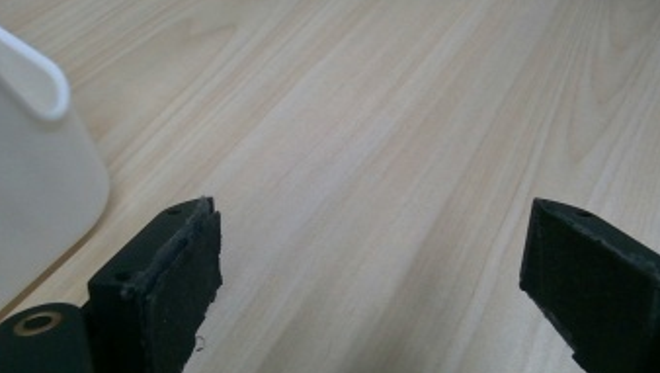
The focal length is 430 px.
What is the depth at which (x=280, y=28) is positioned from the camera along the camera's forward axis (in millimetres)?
212

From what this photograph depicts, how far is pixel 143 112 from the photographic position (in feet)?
0.596

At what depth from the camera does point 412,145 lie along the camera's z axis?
6.99 inches

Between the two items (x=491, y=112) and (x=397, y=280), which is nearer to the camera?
(x=397, y=280)

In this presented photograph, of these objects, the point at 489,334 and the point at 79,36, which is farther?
the point at 79,36

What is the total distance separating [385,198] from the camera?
16.4 cm

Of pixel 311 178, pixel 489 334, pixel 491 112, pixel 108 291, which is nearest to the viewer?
pixel 108 291

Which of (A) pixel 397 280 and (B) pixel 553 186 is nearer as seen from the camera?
(A) pixel 397 280

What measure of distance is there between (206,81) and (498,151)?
0.432ft

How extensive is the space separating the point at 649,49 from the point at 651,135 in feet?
0.195

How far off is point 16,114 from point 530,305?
15.8cm

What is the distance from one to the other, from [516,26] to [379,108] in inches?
3.75

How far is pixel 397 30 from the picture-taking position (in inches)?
8.44

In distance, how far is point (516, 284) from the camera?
14.7 cm

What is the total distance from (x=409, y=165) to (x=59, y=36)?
0.578 feet

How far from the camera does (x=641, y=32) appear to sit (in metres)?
0.221

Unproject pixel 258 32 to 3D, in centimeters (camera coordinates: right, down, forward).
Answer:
(-3.5, -7.6, 21.0)

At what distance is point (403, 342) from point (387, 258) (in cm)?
2.9

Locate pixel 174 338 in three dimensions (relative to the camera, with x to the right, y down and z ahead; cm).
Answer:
(-2.6, 2.6, 7.1)

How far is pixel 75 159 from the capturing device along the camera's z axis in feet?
0.397

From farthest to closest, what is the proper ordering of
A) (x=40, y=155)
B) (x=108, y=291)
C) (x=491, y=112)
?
(x=491, y=112), (x=40, y=155), (x=108, y=291)

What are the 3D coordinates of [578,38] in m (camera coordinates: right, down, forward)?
(0.128, -0.076, 0.217)

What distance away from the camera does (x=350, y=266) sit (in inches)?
5.85
